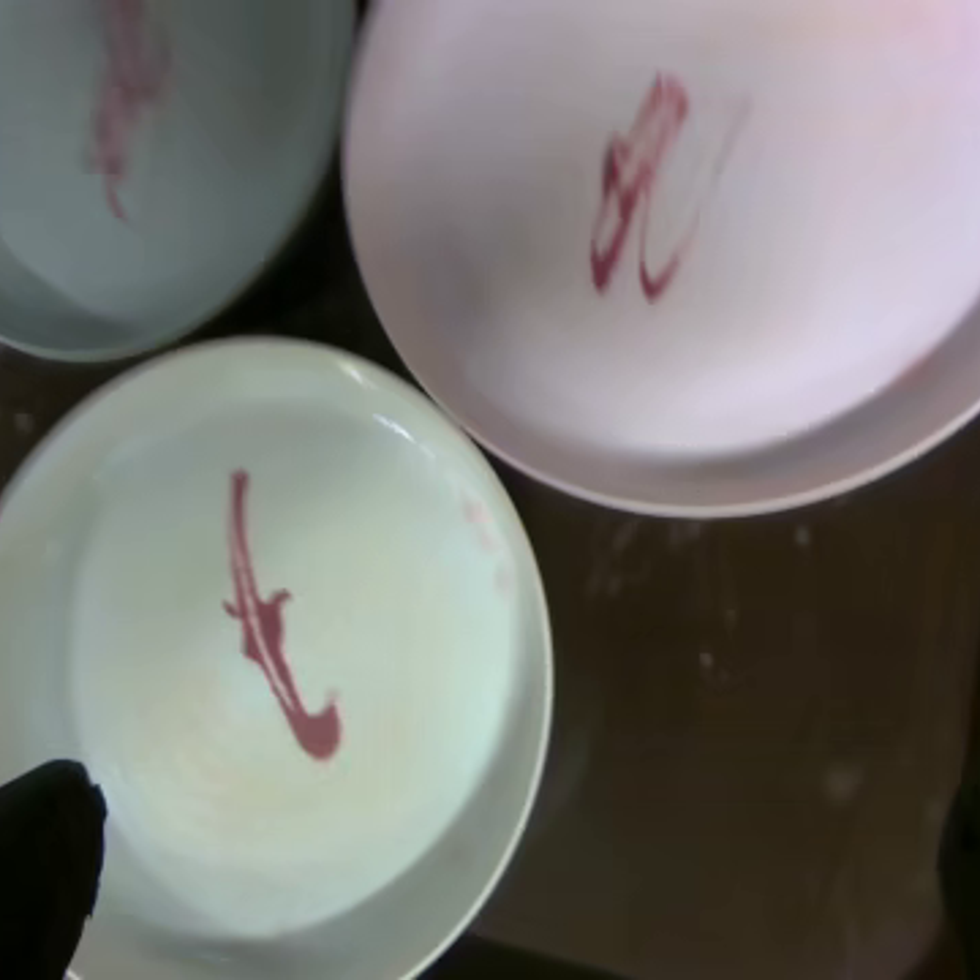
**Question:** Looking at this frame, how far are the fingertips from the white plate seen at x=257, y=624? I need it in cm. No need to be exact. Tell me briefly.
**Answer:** 19 centimetres from the fingertips.

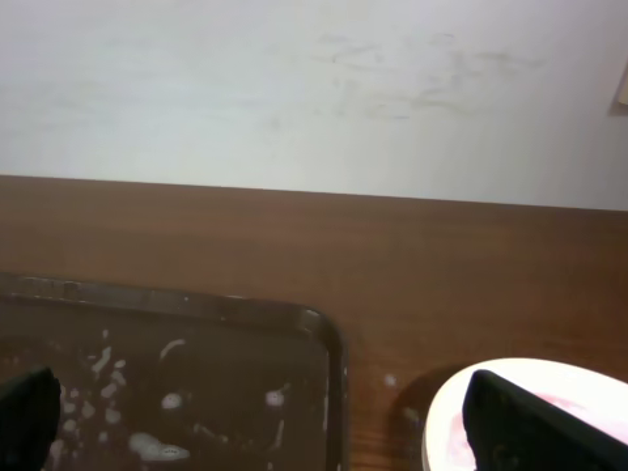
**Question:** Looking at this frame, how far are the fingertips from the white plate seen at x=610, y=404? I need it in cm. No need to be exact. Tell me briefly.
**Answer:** 31 centimetres from the fingertips.

